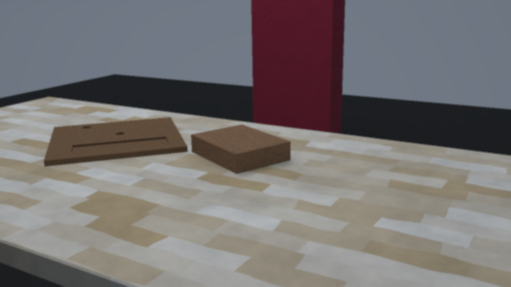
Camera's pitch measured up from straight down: 73 degrees
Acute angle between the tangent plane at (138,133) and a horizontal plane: 0 degrees
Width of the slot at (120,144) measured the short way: 3.9 cm
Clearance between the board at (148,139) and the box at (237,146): 0.7 cm
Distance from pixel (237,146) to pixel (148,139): 19.8 cm
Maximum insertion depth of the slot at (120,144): 0.4 cm
